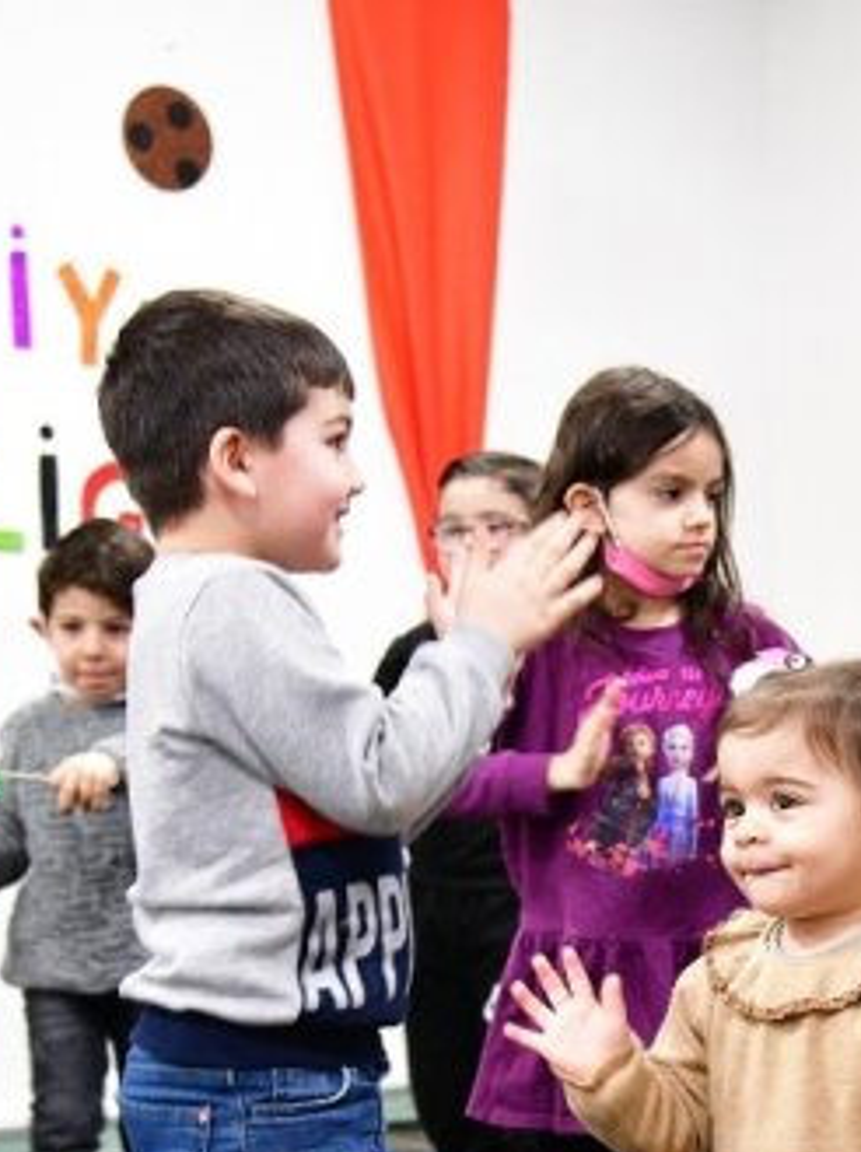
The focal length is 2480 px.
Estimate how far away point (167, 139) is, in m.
5.656
